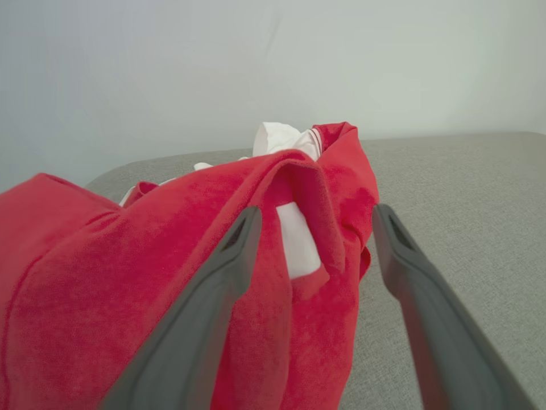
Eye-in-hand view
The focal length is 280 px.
Point (x=189, y=23) sits 12.0 inches from the camera.
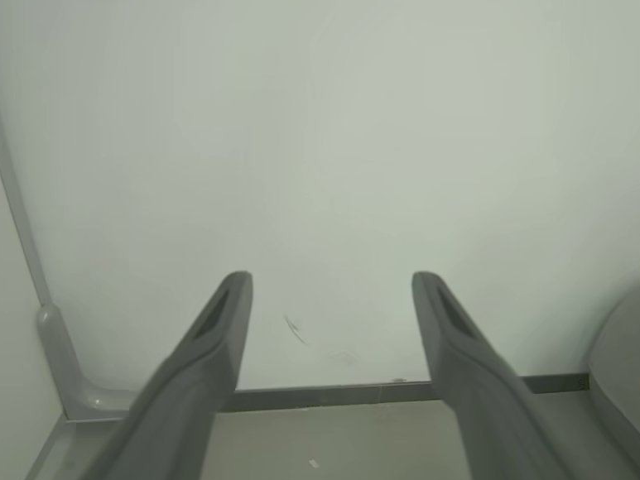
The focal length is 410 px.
Point (x=303, y=186) sits 20.5 inches from the camera.
